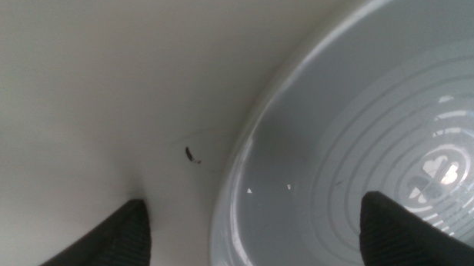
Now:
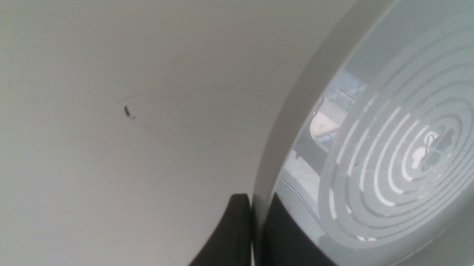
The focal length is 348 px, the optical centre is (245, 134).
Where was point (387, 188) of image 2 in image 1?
out of view
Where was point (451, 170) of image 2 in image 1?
out of view
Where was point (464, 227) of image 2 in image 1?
out of view
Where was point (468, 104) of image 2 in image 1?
out of view
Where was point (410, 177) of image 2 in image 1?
out of view
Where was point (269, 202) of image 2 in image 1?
on the gripper
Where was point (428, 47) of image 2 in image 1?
out of view
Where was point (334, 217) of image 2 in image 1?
out of view
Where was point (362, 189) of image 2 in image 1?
out of view
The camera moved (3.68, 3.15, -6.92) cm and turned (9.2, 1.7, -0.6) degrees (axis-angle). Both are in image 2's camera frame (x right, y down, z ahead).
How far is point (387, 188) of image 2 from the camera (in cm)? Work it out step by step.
Match in image 1: out of view, so can't triangulate
Depth ≈ 14.6 cm
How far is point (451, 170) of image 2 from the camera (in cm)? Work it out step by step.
Match in image 1: out of view, so can't triangulate
Depth ≈ 15.7 cm
